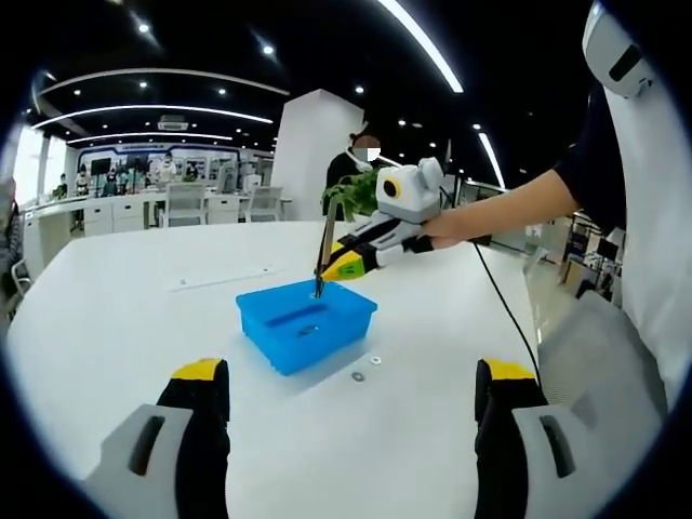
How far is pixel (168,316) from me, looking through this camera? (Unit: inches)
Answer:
10.2 inches
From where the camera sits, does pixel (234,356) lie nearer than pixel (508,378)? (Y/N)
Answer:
N
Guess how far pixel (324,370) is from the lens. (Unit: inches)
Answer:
9.9 inches
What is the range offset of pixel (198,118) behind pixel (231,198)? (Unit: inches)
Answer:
59.0 inches
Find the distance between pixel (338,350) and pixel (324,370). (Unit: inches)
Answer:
1.8 inches
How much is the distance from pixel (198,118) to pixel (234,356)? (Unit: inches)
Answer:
247.7 inches
